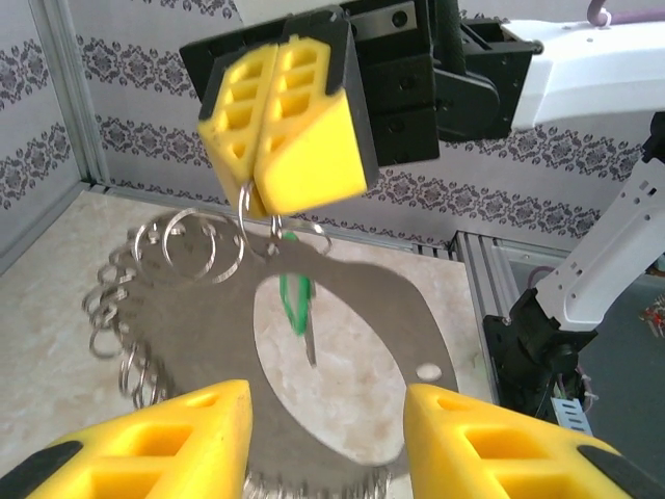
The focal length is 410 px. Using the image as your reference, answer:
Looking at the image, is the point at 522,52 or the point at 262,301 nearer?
the point at 522,52

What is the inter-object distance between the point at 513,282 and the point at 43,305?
0.74m

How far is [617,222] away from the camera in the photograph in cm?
40.0

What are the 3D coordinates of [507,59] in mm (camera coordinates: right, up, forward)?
(105, 111, 233)

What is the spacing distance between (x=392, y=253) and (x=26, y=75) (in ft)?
2.11

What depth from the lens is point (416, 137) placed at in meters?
0.18

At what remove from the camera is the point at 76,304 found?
0.56 m

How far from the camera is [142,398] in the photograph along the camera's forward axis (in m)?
0.48

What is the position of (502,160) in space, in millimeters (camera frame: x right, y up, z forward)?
(304, 159, 700)

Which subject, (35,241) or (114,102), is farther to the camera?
(114,102)

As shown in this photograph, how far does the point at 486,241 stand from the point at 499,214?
0.193 ft

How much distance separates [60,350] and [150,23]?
492mm

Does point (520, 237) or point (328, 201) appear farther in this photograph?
point (520, 237)

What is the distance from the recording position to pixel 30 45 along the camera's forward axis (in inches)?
24.00

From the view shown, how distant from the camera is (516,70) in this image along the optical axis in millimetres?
238

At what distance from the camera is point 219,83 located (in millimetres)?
141

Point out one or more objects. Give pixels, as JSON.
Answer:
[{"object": "key", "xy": [296, 301]}]

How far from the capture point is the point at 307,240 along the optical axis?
72.9 centimetres
